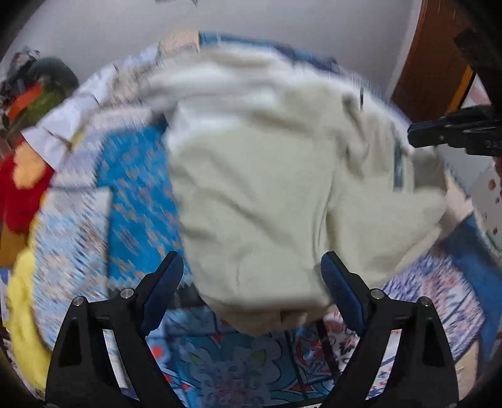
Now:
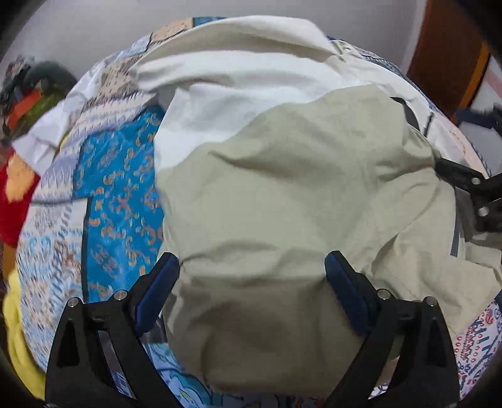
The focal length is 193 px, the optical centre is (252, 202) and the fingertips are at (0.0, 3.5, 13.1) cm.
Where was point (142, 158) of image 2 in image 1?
[162, 158]
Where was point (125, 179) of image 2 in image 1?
[146, 173]
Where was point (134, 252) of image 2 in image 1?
[154, 233]
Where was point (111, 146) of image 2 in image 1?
[132, 144]
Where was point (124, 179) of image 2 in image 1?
[145, 173]
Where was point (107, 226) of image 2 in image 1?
[129, 211]
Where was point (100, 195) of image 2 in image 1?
[122, 185]
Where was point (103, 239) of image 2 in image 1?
[125, 221]
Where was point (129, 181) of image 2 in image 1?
[150, 175]
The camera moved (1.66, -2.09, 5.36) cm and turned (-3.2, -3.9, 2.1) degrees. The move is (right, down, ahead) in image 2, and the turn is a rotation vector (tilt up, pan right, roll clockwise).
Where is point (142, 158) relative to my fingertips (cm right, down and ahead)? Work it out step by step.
Match in image 1: (162, 158)
Lens distortion: too large to triangulate
Depth ≈ 19.8 cm
Right of the camera ≈ -13.0 cm
Down from the camera ≈ -5.1 cm
From the fingertips = (right, down, depth) - fingertips = (-13.0, -5.1, 19.8) - (0.0, 3.5, 13.1) = (-13.0, -8.6, 6.7) cm
Would the fingertips close on that exact spot? no
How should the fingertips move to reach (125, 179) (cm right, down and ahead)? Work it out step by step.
Match in image 1: (146, 173)
Lens distortion: too large to triangulate
Depth ≈ 18.6 cm
Right of the camera ≈ -14.6 cm
Down from the camera ≈ -2.7 cm
From the fingertips = (right, down, depth) - fingertips = (-14.6, -2.7, 18.6) - (0.0, 3.5, 13.1) = (-14.6, -6.2, 5.5) cm
Would the fingertips close on that exact spot? no
